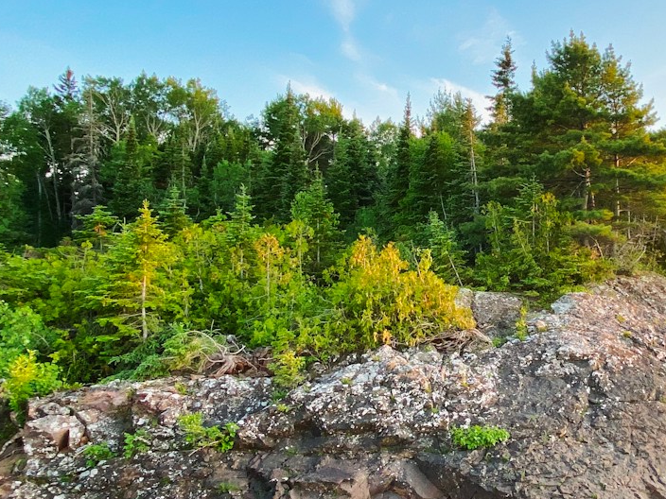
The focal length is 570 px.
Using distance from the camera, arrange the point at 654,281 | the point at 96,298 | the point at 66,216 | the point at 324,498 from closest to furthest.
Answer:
the point at 324,498
the point at 96,298
the point at 654,281
the point at 66,216

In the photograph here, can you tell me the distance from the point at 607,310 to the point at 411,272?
6.10 metres

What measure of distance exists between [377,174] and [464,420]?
107ft

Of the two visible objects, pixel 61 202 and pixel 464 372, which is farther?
pixel 61 202

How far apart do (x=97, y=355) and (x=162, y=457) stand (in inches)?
164

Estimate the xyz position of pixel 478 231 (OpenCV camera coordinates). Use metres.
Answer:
(6.75, -0.83, 24.87)

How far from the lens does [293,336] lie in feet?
43.2

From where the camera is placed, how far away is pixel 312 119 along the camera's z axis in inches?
2208

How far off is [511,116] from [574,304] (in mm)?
13123

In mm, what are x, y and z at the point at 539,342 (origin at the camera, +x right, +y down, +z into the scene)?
(4971, 2223, 12673)

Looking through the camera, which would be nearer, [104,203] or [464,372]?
[464,372]

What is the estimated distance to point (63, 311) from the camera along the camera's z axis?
15.9m

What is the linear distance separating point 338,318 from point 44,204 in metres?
47.7

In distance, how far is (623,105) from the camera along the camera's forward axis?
765 inches

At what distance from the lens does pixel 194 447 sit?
1105 cm

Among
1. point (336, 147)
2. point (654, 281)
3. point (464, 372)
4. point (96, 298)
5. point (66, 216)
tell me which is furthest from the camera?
point (66, 216)

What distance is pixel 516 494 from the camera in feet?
30.7

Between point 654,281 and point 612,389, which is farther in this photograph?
point 654,281

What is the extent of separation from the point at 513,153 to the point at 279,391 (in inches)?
610

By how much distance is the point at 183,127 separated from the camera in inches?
2429

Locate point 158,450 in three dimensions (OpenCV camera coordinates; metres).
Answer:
(-2.82, 3.58, 11.18)

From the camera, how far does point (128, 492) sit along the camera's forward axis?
10.9 meters

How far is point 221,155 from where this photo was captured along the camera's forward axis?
179 ft
